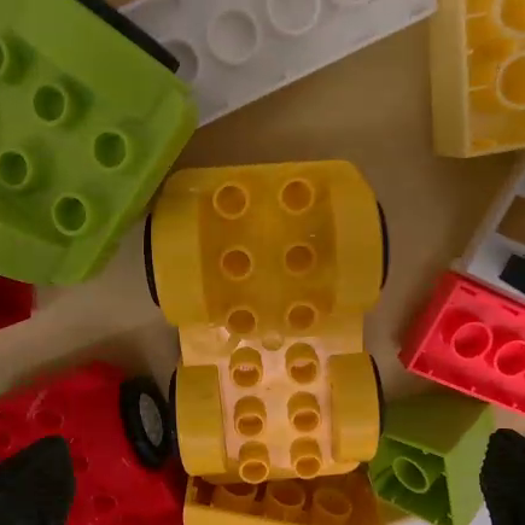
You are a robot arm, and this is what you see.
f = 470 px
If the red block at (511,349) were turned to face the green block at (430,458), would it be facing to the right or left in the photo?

left

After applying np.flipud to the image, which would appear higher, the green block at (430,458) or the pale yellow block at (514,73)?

the green block

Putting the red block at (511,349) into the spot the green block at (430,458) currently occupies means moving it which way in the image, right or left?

left

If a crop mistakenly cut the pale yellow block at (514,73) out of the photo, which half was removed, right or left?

right

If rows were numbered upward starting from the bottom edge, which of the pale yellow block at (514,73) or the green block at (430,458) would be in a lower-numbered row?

the green block

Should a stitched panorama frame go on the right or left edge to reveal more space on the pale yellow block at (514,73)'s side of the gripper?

right

